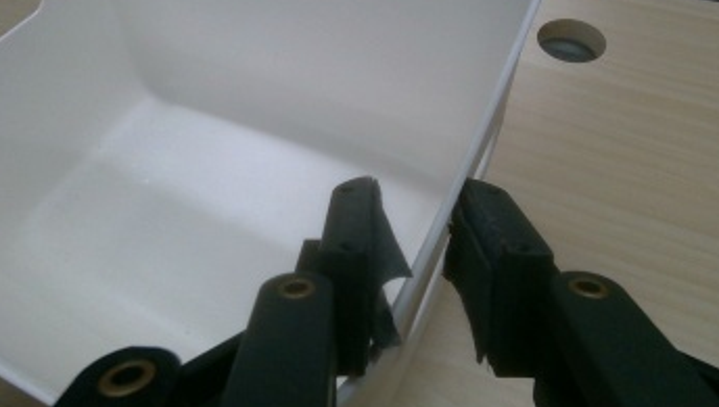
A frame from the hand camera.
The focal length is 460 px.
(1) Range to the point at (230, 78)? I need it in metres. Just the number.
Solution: 0.276
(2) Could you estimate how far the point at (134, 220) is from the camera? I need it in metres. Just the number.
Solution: 0.264
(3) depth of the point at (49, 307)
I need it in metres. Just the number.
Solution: 0.235
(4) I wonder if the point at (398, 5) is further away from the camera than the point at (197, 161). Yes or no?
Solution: No
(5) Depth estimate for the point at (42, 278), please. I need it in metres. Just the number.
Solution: 0.248
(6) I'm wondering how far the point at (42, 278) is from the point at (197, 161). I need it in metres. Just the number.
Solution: 0.101
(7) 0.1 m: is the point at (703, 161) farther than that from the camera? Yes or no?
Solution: Yes
